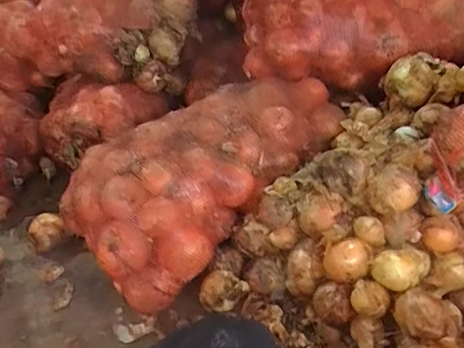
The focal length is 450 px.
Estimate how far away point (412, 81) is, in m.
0.924
